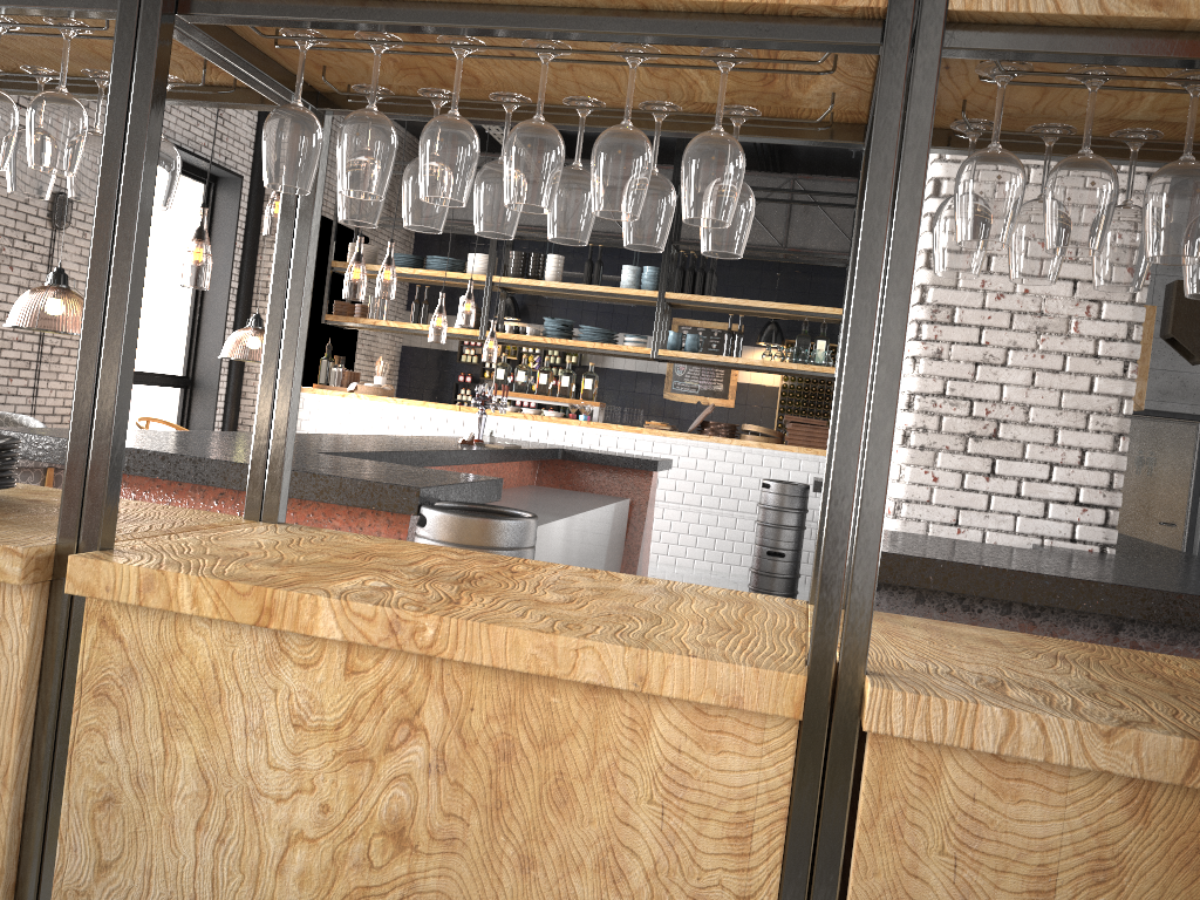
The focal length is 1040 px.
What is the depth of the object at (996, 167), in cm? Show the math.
Opposite edges: (997, 61), (981, 254)
True span ≈ 29.0 cm
Apparent span = sqrt((997 - 981)^2 + (254 - 61)^2) = 194 px
Depth = focal length * true span / apparent span = 1040 * 29.0 / 194 = 155.5 cm
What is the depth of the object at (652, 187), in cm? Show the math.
Opposite edges: (666, 101), (641, 251)
True span ≈ 28.7 cm
Apparent span = sqrt((666 - 641)^2 + (251 - 101)^2) = 152 px
Depth = focal length * true span / apparent span = 1040 * 28.7 / 152 = 196.4 cm
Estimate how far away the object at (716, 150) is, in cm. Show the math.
Opposite edges: (719, 50), (708, 229)
True span ≈ 28.5 cm
Apparent span = sqrt((719 - 708)^2 + (229 - 50)^2) = 179 px
Depth = focal length * true span / apparent span = 1040 * 28.5 / 179 = 165.6 cm
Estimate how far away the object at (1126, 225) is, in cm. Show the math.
Opposite edges: (1133, 127), (1119, 289)
True span ≈ 28.0 cm
Apparent span = sqrt((1133 - 1119)^2 + (289 - 127)^2) = 163 px
Depth = focal length * true span / apparent span = 1040 * 28.0 / 163 = 178.7 cm
